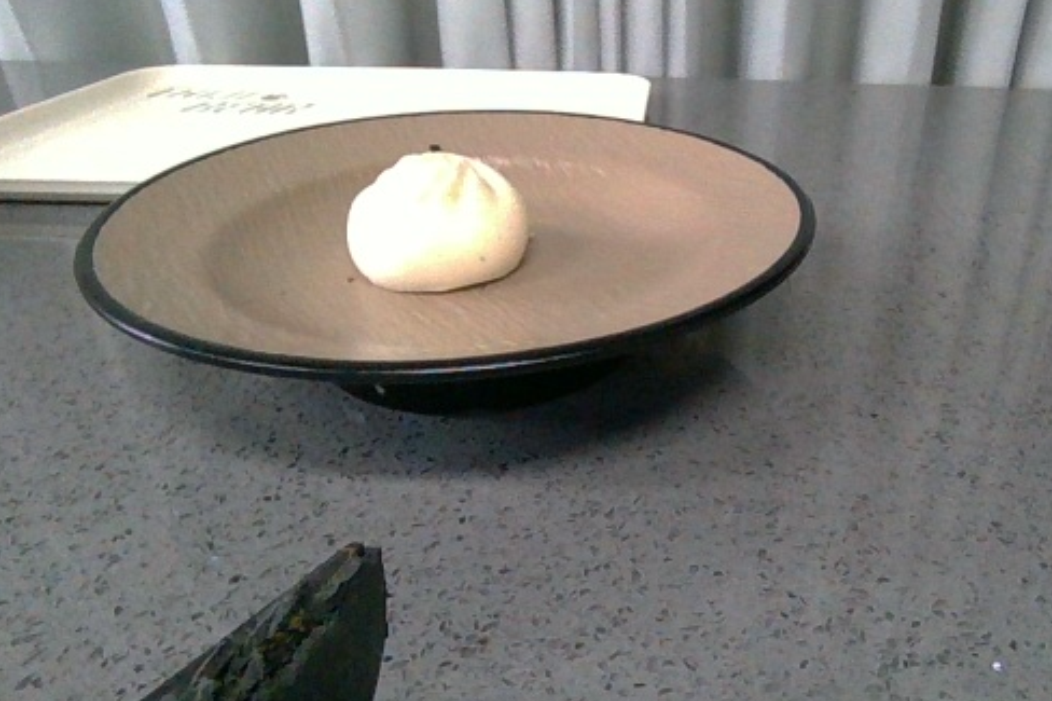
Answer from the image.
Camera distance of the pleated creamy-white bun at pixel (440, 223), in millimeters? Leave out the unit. 265
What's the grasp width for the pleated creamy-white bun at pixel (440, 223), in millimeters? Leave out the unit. 57
